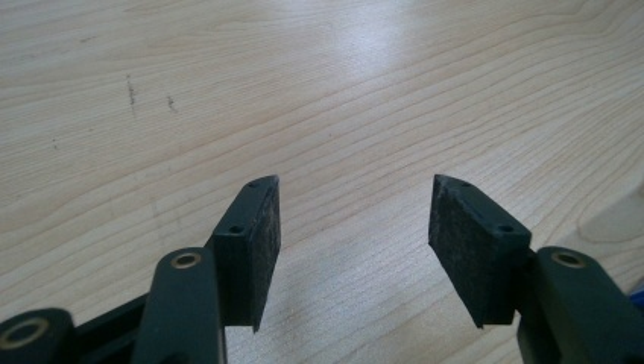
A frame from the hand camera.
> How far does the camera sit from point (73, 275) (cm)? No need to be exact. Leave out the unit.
14
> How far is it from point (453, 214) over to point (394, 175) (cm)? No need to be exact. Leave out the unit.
8
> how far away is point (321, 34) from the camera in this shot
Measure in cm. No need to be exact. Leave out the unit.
23
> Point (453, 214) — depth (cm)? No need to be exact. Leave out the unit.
9
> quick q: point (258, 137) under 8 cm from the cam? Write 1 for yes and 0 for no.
0
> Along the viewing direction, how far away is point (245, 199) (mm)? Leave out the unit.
86
